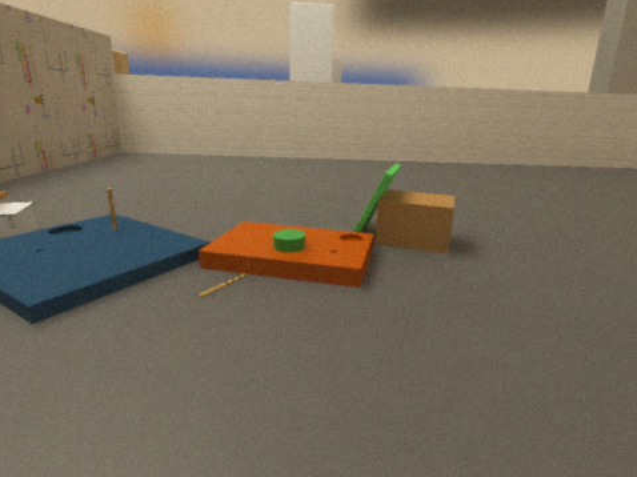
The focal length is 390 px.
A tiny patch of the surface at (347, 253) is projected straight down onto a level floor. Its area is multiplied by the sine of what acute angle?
90 degrees.
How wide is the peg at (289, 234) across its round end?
1.3 in.
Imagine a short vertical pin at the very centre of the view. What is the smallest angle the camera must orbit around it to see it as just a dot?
70 degrees.
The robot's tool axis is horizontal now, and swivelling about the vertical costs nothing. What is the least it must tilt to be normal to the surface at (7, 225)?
0 degrees.
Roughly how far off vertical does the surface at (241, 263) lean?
1 degree.
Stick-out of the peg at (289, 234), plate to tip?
0.5 in.
